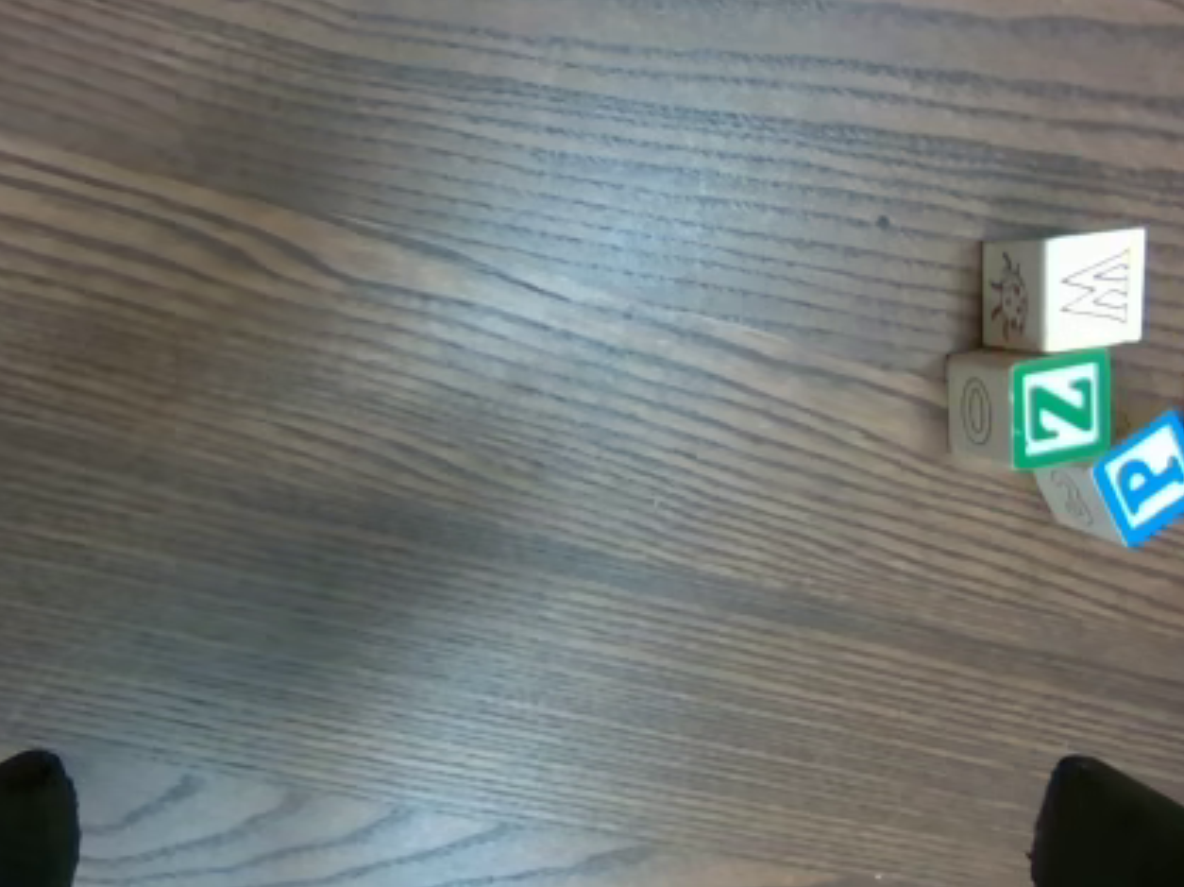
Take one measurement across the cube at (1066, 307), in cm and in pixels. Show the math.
Real size ≈ 3.0 cm
Edge pixels: (1060, 236), (1070, 349)
Apparent size = √((1070 - 1060)² + (349 - 236)²) = 113 px
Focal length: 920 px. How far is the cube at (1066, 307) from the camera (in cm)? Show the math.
Depth = focal length · real size / apparent size = 920 · 3.0 / 113 = 24.4 cm
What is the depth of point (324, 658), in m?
0.264
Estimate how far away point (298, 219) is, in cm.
23.8
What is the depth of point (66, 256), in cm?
23.1
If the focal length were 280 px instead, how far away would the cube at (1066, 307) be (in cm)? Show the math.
Depth = focal length · real size / apparent size = 280 · 3.0 / 113 = 7.4 cm
